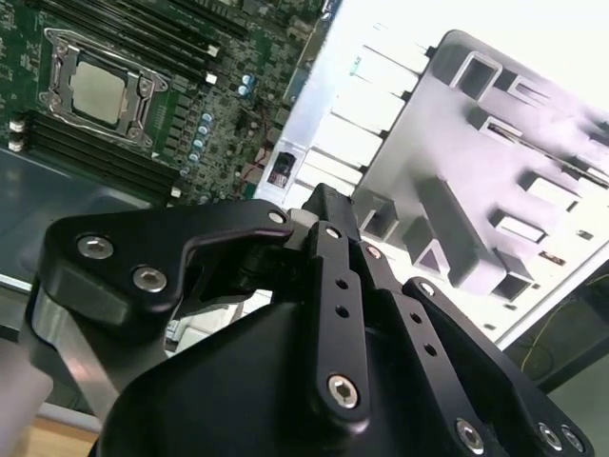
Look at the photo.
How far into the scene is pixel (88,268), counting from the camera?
~6.9 cm.
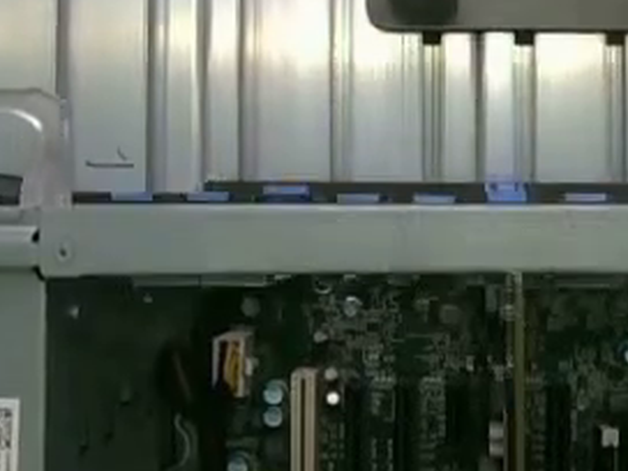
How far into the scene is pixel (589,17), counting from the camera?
~37.7 cm.
